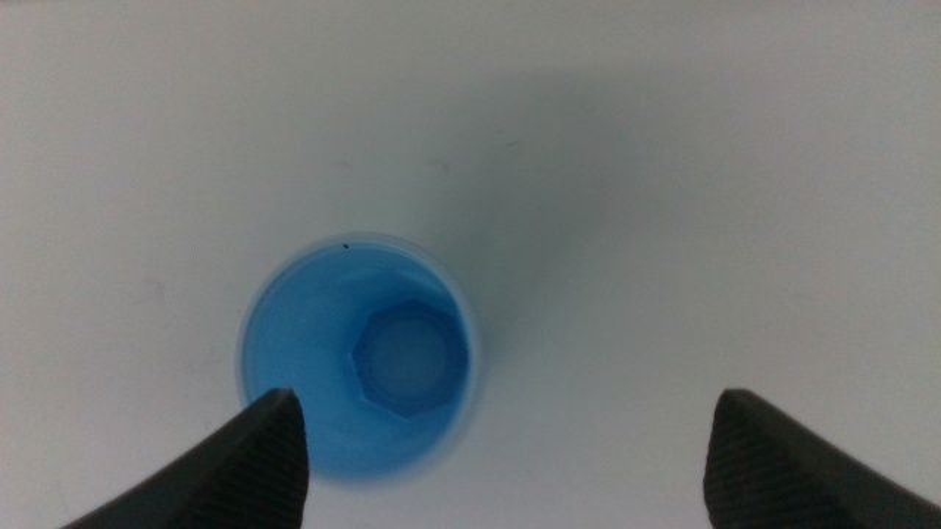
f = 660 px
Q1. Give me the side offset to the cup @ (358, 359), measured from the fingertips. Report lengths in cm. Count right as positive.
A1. -5.0

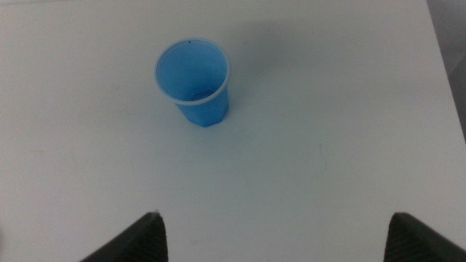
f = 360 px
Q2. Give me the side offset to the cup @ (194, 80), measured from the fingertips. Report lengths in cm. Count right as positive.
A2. -7.6

